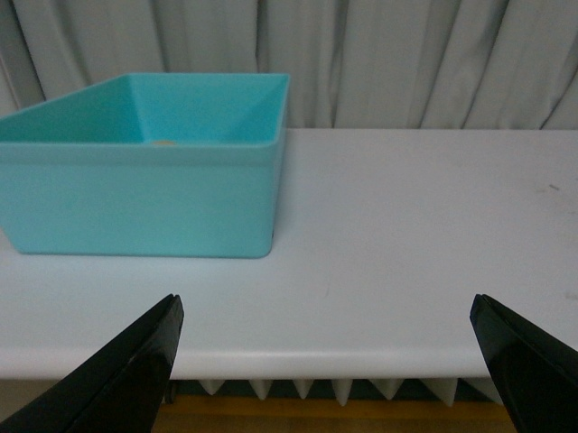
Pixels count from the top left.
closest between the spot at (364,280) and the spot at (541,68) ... the spot at (364,280)
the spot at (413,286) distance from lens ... 315 millimetres
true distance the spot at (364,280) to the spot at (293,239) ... 87 millimetres
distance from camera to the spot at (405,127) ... 634 millimetres
